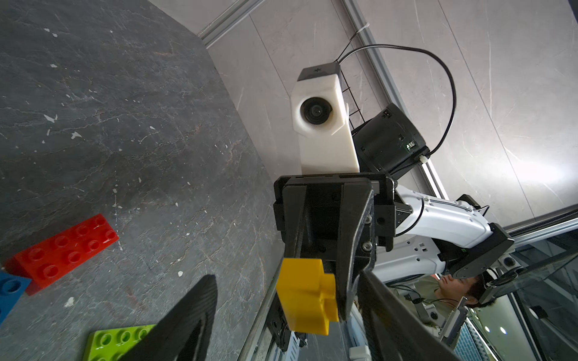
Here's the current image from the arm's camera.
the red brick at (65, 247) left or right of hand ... left
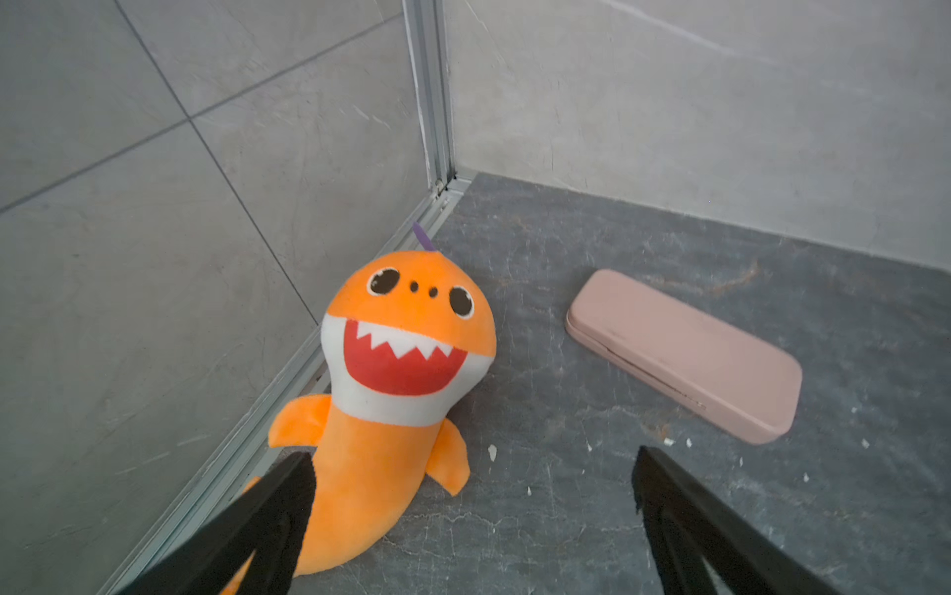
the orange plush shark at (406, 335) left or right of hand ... left
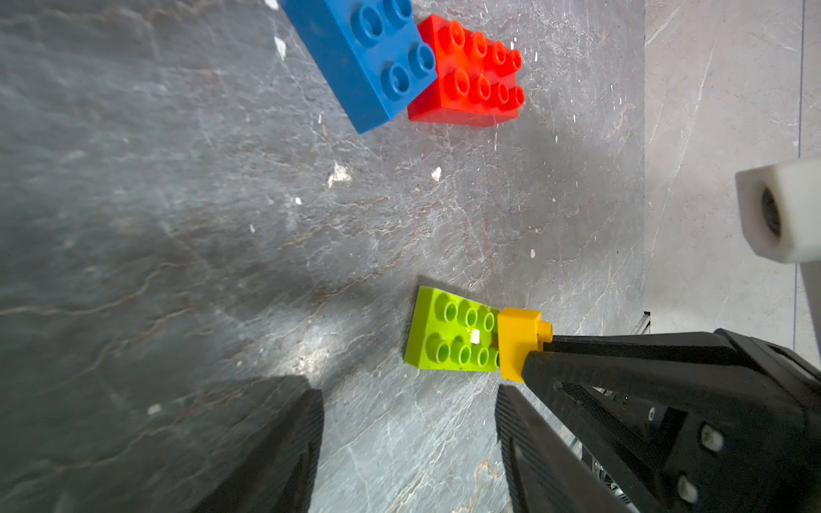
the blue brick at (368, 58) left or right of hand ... left
